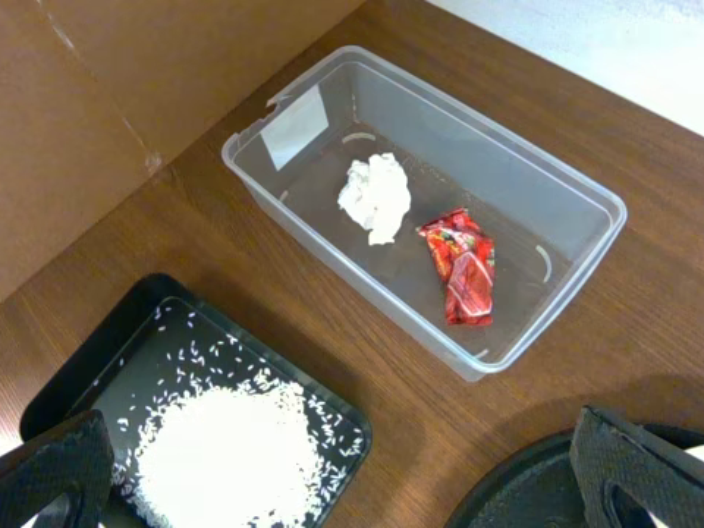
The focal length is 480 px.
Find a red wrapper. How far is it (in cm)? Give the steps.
Position in the image: (459, 244)
Opposite edges: (448, 213), (483, 324)
Size in pixels = sqrt((483 - 448)^2 + (324 - 213)^2) = 116 px
Physical size: about 11.1 cm
Distance from the camera = focal length * physical size / size in pixels = 480 * 11.1 / 116 = 45.9 cm
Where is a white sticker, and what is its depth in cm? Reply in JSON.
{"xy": [301, 123], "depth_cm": 50.8}
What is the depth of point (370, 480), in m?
0.395
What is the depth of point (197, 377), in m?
0.444
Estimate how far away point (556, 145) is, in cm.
52.2
